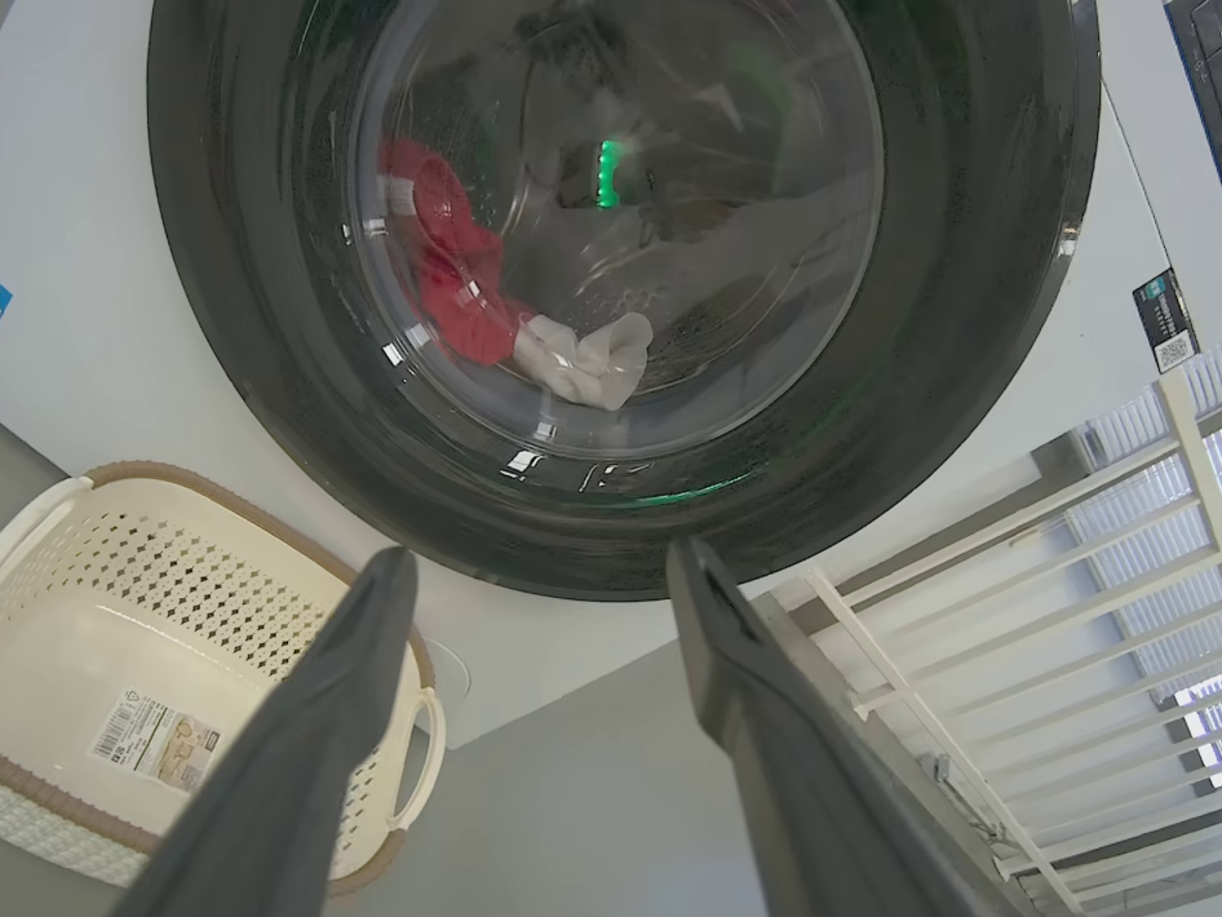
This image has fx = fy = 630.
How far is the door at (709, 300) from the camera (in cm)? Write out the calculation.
Actual span ≈ 44.5 cm
Opposite edges: (190, 300), (1053, 300)
Span in the image = 1053 − 190 = 863 px
Distance = focal length × actual span / span in the image = 630 × 44.5 / 863 = 32.5 cm
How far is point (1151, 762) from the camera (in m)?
1.408
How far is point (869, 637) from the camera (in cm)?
135.6
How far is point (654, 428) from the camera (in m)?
0.423
